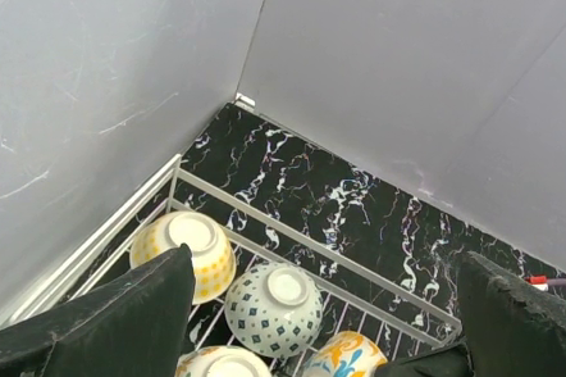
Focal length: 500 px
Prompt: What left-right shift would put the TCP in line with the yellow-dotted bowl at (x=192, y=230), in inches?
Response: Approximately 6 inches left.

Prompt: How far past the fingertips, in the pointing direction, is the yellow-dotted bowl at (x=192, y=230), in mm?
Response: I'd say 251 millimeters.

